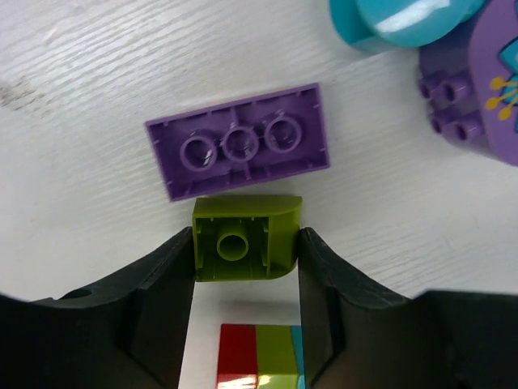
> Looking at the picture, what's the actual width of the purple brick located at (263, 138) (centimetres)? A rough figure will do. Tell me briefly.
Roughly 3 centimeters.
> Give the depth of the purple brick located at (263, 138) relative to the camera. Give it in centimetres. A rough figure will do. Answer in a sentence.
The depth is 12 centimeters.
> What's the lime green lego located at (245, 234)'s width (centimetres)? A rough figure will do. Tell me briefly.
4 centimeters wide.
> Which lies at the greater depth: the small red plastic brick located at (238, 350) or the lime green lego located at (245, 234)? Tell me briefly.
Looks like the small red plastic brick.
